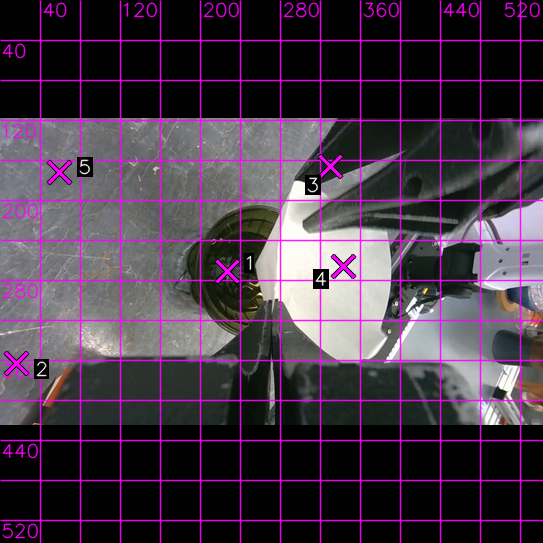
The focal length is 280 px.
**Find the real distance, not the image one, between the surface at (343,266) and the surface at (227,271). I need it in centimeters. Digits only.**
14.3

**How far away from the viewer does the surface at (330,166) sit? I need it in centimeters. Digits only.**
15.1

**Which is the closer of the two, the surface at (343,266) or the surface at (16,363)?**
surface at (343,266)

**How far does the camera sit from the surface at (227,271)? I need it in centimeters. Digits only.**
28.7

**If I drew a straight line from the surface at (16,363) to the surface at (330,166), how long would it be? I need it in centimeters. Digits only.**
35.5

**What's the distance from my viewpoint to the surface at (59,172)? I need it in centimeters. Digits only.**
29.5

